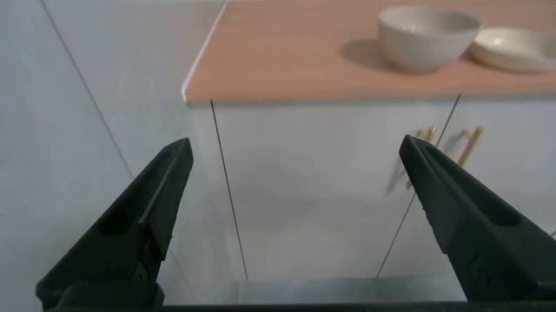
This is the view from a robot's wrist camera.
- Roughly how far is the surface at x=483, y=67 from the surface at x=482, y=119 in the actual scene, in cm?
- I get 9.1 cm.
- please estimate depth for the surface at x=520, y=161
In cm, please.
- 47.2 cm.
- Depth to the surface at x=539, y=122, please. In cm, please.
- 41.9 cm.
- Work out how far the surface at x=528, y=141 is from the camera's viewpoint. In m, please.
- It's about 0.442 m away.
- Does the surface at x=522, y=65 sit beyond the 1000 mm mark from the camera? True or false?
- false
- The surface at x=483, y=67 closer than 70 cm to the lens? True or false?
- true
